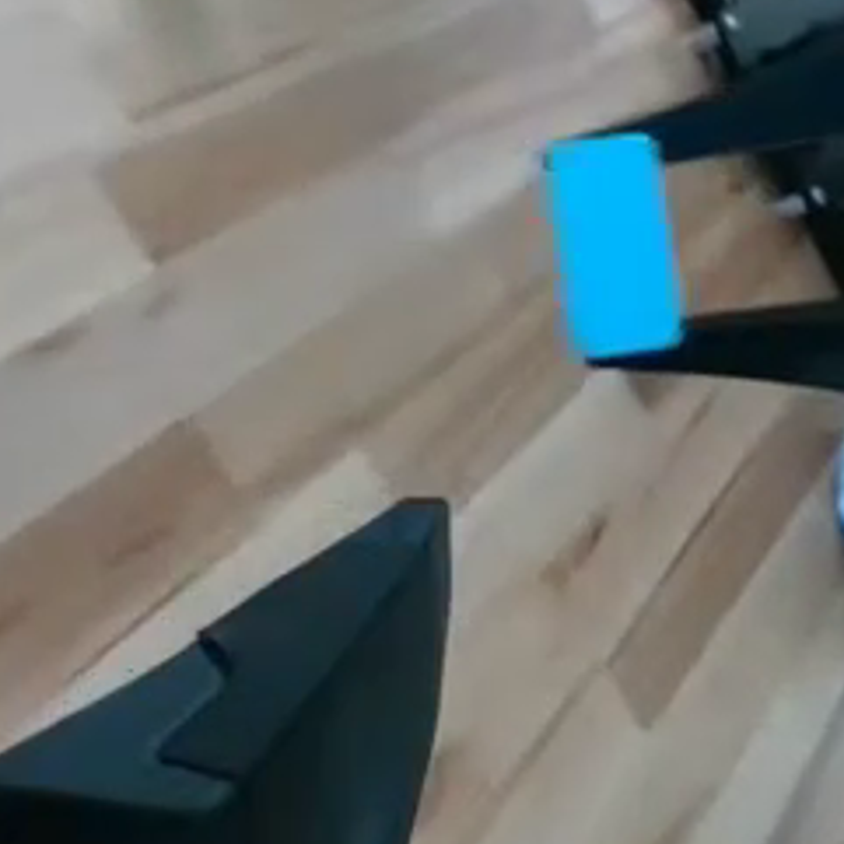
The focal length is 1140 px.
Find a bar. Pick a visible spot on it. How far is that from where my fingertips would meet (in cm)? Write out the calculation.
Where the fingertips would meet: pixel (694, 559), depth ≈ 11.0 cm
Bar: pixel (614, 246), depth ≈ 15.8 cm
Ahead = object depth - fingertip depth = 15.8 - 11.0 = 4.8 cm
Right of the fingertips ≈ -0.7 cm
Down from the fingertips ≈ -3.5 cm
Distance = √(ahead² + right² + down²) = √(4.8² + (-0.7)² + (-3.5)²) = 6.0 cm
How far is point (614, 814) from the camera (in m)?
0.461
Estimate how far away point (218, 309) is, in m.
0.384
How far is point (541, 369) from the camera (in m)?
0.489
